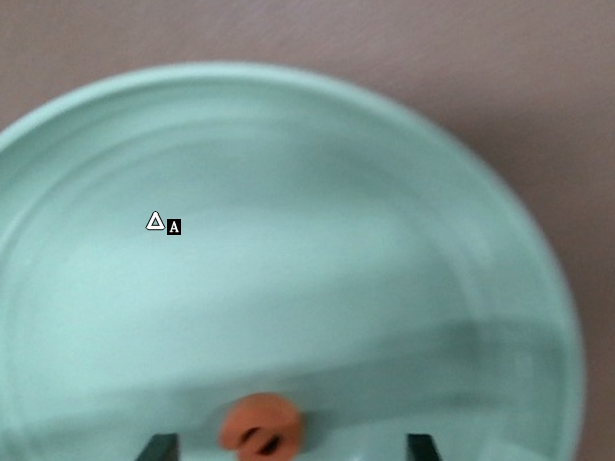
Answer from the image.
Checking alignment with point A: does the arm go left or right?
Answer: Left.
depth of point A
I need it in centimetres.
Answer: 15.8cm.
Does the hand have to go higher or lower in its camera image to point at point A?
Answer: Up.
